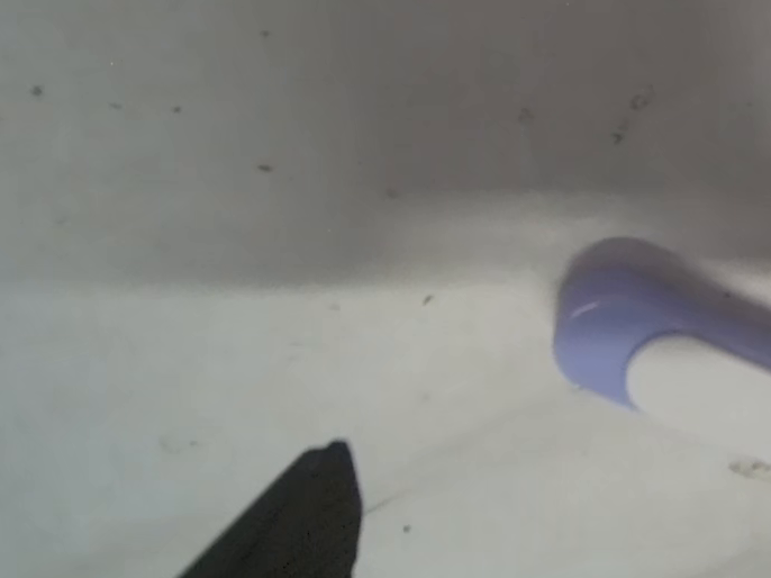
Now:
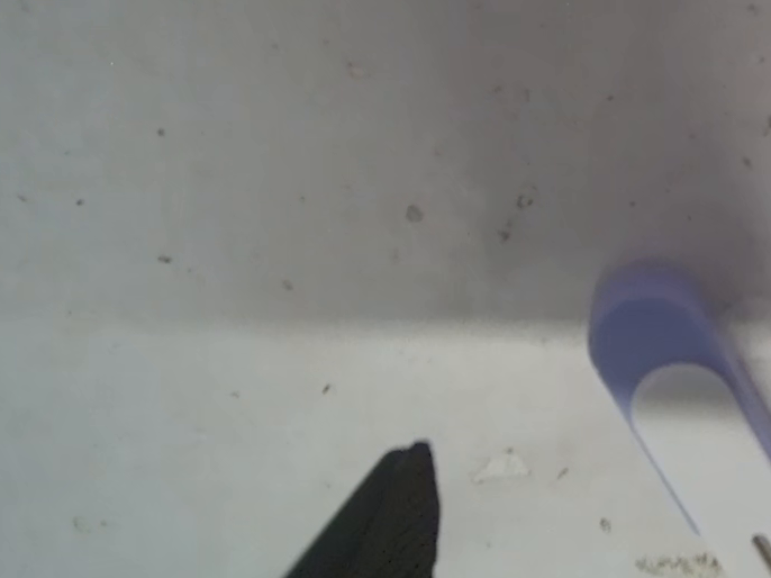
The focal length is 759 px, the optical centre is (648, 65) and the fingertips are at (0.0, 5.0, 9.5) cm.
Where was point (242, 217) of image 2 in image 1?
[344, 123]
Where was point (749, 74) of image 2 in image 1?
out of view
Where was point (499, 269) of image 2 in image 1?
[612, 171]
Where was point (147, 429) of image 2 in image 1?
[240, 345]
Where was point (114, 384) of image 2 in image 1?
[206, 300]
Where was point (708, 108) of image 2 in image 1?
out of view
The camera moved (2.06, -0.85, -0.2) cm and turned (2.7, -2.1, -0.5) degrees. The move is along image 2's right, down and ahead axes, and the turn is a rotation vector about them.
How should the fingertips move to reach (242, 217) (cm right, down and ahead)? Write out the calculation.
Same point in image 1: (344, 123)
Lens distortion: small
Without the rotation = (344, 123) rotated by (-2.7, 2.1, 0.5) degrees = (374, 156)
Disparity in x = 374 - 242 = 132 px
Pixels from centre = 374 - 648 = -274 px
Depth = (focal length * move right - pixels from centre * move ahead) / disparity = (759 * 2.06 - (-274) * (-0.2)) / 132 = (1563.54 - 54.8) / 132 = 1508.74 / 132 = 11.4 cm
Right of the camera ~ -6.1 cm
Down from the camera ~ 2.1 cm
From the fingertips = (right, down, depth) - fingertips = (-6.1, 2.1, 11.4) - (0.0, 5.0, 9.5) = (-6.1, -2.9, 1.9) cm
Would closing now pinch that exact spot? no
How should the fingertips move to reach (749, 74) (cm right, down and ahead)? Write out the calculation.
Same point in image 1: out of view, so can't triangulate
Depth by eye ~ 10.4 cm
Right of the camera = (x - centre x) * depth / focal length = (749 - 648) * 10.4 / 759 = 1.4 cm
Down from the camera = (y - centre y) * depth / focal length = (74 - 65) * 10.4 / 759 = 0.1 cm
From the fingertips = (right, down, depth) - fingertips = (1.4, 0.1, 10.4) - (0.0, 5.0, 9.5) = (1.4, -4.9, 0.9) cm
Would closing now pinch that exact spot? no
